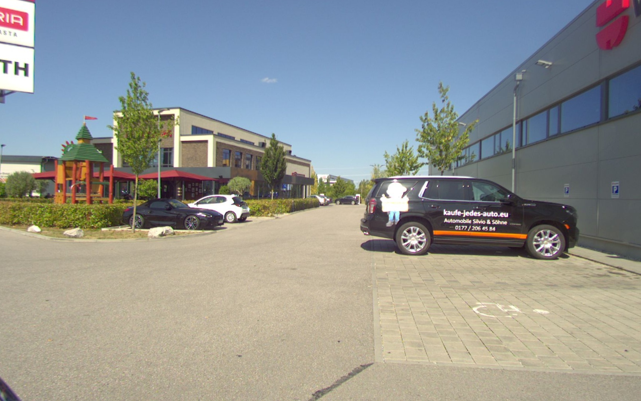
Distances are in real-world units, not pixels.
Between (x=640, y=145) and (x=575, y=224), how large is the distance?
2.34 m

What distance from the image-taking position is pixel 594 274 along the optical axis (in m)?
7.59

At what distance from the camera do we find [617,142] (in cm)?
1005

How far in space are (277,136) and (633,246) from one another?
81.9ft

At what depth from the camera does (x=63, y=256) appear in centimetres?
949

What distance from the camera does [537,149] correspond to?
581 inches

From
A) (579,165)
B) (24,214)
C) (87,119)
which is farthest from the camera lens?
(87,119)

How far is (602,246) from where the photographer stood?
428 inches

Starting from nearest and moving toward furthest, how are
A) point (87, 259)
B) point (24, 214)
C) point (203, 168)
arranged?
point (87, 259)
point (24, 214)
point (203, 168)

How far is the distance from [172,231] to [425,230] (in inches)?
359

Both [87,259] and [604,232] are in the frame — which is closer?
[87,259]

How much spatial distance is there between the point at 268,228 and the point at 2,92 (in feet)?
103

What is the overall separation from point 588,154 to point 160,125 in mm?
14258

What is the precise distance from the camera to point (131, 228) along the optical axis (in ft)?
46.7

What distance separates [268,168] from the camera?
3049cm

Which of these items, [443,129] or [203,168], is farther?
[203,168]

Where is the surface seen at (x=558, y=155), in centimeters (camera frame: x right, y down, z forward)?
(781, -145, 1319)

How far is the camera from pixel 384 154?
43.2 metres

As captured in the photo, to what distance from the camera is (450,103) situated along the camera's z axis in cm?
1508

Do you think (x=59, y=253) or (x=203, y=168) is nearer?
(x=59, y=253)

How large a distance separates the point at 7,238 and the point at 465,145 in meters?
16.5

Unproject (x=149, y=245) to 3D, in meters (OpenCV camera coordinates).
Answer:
(-5.14, 1.33, 11.65)

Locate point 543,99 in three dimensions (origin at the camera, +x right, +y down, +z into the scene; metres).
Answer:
(8.00, -3.54, 14.30)
